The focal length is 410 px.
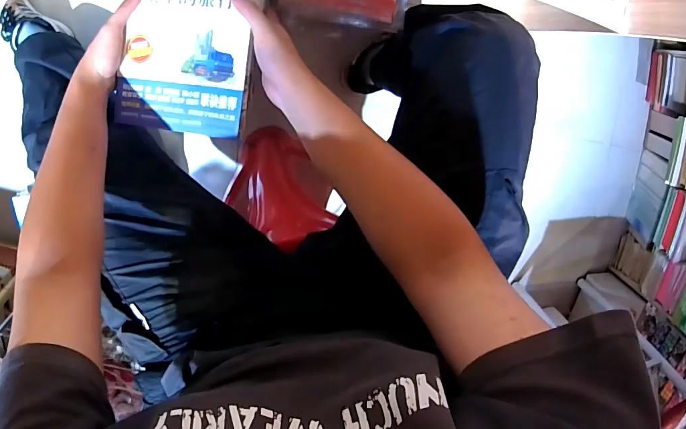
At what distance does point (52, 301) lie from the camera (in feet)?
0.90

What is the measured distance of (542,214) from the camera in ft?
4.04

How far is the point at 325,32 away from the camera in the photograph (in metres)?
0.87

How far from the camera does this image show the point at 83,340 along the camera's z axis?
0.28 m

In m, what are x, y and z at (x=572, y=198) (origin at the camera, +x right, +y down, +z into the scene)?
(0.775, -0.026, 1.224)

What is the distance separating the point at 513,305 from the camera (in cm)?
29.6

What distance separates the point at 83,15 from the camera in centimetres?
74.8

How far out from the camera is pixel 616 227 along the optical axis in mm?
1269

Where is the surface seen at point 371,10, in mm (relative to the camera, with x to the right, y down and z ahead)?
(66, -356, 673)

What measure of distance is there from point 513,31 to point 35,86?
785 mm

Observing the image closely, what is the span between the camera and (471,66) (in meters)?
0.43

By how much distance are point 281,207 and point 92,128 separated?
345mm

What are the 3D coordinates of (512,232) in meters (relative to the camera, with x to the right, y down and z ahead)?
(0.202, 0.026, 0.458)

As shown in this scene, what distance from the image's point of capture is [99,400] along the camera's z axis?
256 mm

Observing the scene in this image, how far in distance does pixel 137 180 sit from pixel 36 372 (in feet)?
1.13
